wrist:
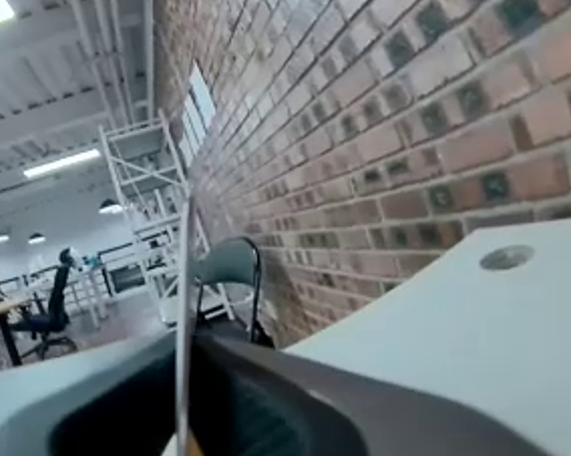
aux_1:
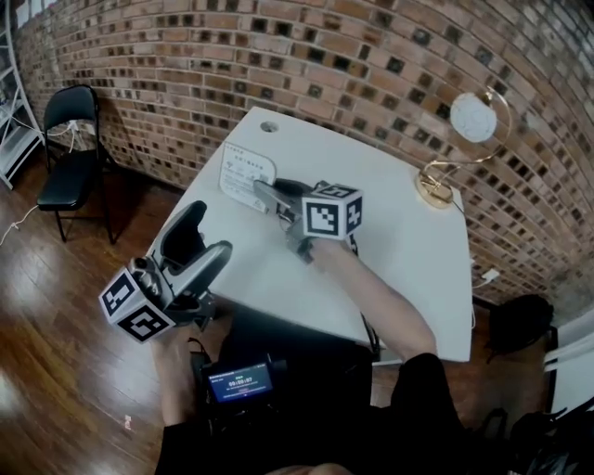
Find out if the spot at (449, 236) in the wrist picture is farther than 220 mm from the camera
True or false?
true
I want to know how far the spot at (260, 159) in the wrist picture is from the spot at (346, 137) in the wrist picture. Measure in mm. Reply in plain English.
Somewhere around 475 mm.
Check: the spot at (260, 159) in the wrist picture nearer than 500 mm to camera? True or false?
false
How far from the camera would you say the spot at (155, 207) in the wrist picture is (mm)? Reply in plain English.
I'd say 2824 mm.
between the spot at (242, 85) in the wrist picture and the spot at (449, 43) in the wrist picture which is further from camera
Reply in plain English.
The spot at (242, 85) in the wrist picture, I'd say.
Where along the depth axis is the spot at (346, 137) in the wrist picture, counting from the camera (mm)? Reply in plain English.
Roughly 641 mm.
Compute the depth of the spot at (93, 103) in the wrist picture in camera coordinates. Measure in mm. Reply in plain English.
About 3018 mm.
